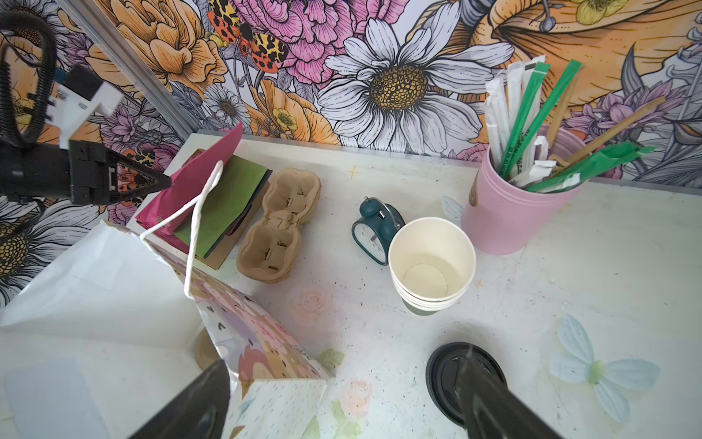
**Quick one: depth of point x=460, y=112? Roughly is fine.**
43 cm

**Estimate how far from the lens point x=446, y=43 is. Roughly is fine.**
35 cm

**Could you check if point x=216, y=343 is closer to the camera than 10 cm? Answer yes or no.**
no

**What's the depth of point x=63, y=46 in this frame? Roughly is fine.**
50 cm

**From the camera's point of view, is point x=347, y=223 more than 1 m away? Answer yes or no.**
no

